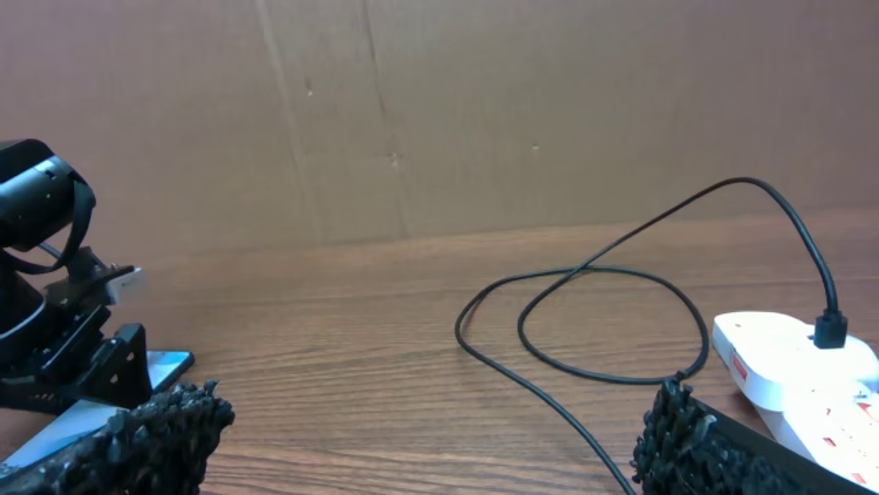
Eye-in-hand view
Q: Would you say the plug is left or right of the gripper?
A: Right
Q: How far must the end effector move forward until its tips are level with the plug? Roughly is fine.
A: 16 cm
